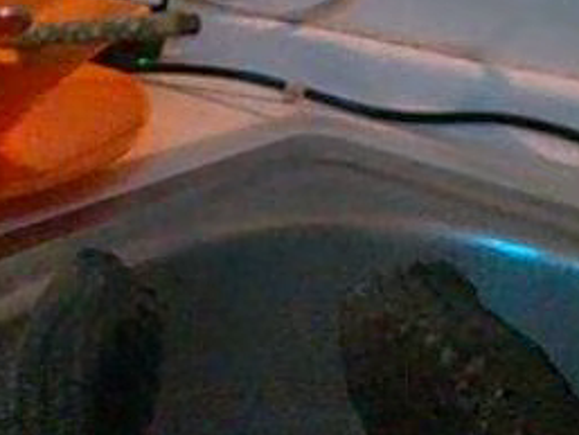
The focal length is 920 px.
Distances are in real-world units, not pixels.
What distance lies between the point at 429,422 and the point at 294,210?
0.269 m

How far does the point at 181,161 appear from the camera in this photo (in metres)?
0.377

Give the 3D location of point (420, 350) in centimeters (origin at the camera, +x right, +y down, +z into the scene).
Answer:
(1.2, 1.2, 8.6)

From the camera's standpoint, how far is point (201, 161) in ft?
1.245

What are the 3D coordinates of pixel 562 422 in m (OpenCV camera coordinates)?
(0.021, 0.016, 0.072)

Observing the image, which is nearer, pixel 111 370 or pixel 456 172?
pixel 111 370

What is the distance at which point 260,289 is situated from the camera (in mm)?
334

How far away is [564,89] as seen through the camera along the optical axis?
40.9 cm

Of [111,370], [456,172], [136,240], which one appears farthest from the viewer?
[456,172]

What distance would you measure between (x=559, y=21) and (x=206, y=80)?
181 mm

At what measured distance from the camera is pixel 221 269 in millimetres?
325

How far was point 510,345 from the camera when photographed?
3.22 inches

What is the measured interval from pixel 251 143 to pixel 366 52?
3.50 inches

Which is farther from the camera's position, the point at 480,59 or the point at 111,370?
the point at 480,59

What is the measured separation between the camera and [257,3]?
0.489 metres

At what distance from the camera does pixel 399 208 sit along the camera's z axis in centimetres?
35.7

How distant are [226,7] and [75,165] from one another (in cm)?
20.1

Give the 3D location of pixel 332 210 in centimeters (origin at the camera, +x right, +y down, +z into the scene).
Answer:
(1.5, -0.3, 35.2)

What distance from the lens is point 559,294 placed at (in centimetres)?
33.2

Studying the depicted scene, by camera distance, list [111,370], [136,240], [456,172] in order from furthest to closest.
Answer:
[456,172] > [136,240] > [111,370]

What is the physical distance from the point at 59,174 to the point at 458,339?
258 mm

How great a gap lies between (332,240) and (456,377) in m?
0.264

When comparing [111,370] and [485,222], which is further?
[485,222]
